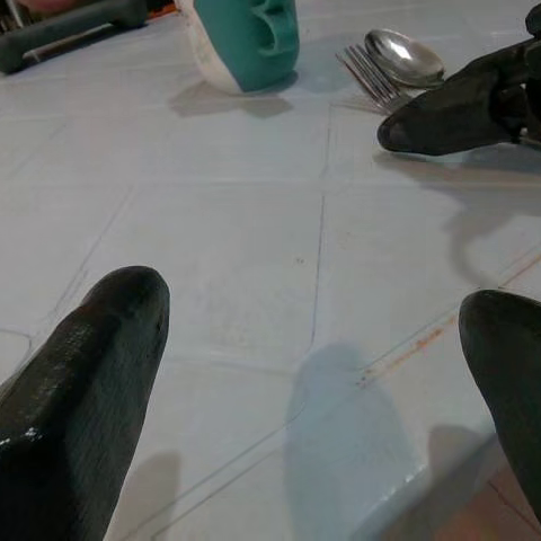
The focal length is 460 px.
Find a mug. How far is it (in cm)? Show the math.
Position in the image: (242, 41)
Edge pixels: (192, 47), (299, 47)
Size in pixels = 299 - 192 = 107 px
True size ≈ 7.5 cm
Depth = focal length * true size / size in pixels = 460 * 7.5 / 107 = 32.2 cm
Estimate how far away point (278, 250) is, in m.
0.194
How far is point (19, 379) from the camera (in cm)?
6.2
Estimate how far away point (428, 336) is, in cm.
14.8
